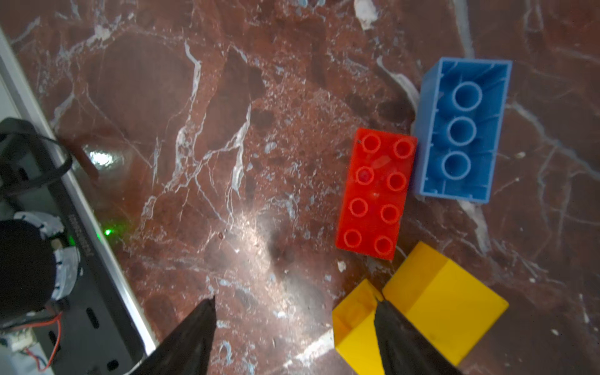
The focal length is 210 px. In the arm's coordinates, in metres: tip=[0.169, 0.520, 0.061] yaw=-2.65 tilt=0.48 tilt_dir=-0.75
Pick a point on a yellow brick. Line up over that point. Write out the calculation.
Yellow brick: at (447, 302)
Where the gripper would land: (301, 268)
Gap right in the picture ≈ 0.073 m
Gap up in the picture ≈ 0.001 m
Picture right, in the arm's axes = (cos(yaw), sin(yaw)) = (cos(-2.65), sin(-2.65)) = (-0.882, -0.472)
Picture up, in the arm's axes = (-sin(yaw), cos(yaw)) = (0.472, -0.882)
Move = gap right × picture right + gap up × picture up = 0.073 × (-0.882, -0.472) + 0.001 × (0.472, -0.882) = (-0.064, -0.035) m
New position = tip + move = (0.169, 0.520) + (-0.064, -0.035) = (0.105, 0.485) m
Length of the move = √((-0.064)² + (-0.035)²) = 0.073 m
Lined up to begin with (within 0.02 m)? 0.073 ≥ 0.02, so no
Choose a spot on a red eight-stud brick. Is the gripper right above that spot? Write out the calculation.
Red eight-stud brick: at (377, 194)
Where the gripper would land: (301, 268)
Gap right in the picture ≈ 0.042 m
Gap up in the picture ≈ 0.048 m
Picture right, in the arm's axes = (cos(yaw), sin(yaw)) = (cos(-2.65), sin(-2.65)) = (-0.882, -0.472)
Picture up, in the arm's axes = (-sin(yaw), cos(yaw)) = (0.472, -0.882)
Move = gap right × picture right + gap up × picture up = 0.042 × (-0.882, -0.472) + 0.048 × (0.472, -0.882) = (-0.014, -0.062) m
New position = tip + move = (0.169, 0.520) + (-0.014, -0.062) = (0.155, 0.458) m
Length of the move = √((-0.014)² + (-0.062)²) = 0.064 m
Lined up (within 0.02 m)? 0.064 ≥ 0.02, so no
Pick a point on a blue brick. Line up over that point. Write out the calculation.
Blue brick: at (462, 130)
Where the gripper would land: (301, 268)
Gap right in the picture ≈ 0.085 m
Gap up in the picture ≈ 0.080 m
Picture right, in the arm's axes = (cos(yaw), sin(yaw)) = (cos(-2.65), sin(-2.65)) = (-0.882, -0.472)
Picture up, in the arm's axes = (-sin(yaw), cos(yaw)) = (0.472, -0.882)
Move = gap right × picture right + gap up × picture up = 0.085 × (-0.882, -0.472) + 0.080 × (0.472, -0.882) = (-0.037, -0.111) m
New position = tip + move = (0.169, 0.520) + (-0.037, -0.111) = (0.132, 0.409) m
Length of the move = √((-0.037)² + (-0.111)²) = 0.117 m
Lined up to begin with (within 0.02 m)? 0.117 ≥ 0.02, so no
